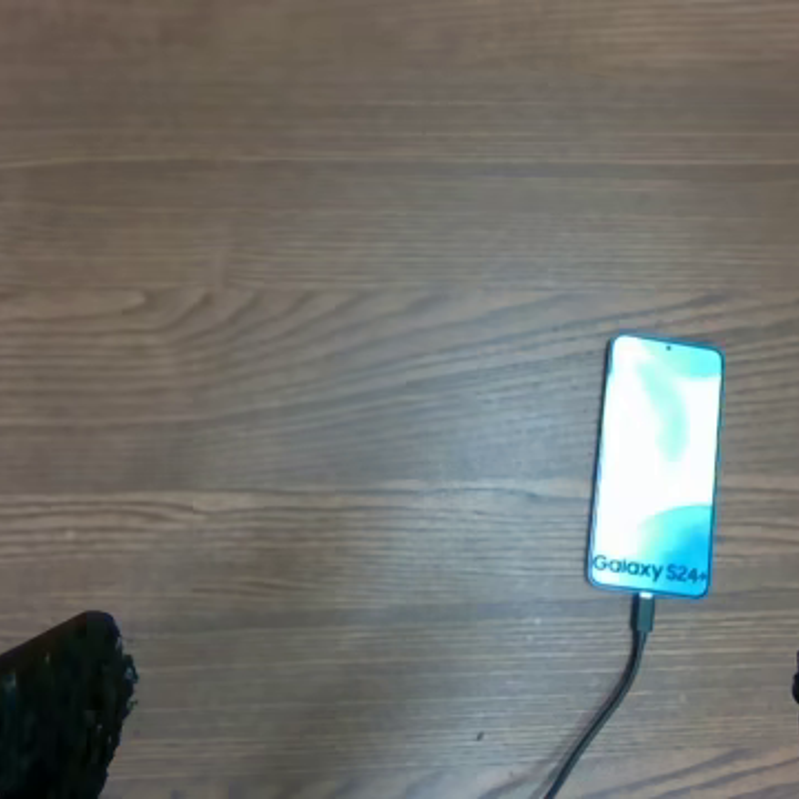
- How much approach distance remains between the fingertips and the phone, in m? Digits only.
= 0.313
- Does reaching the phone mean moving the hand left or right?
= right
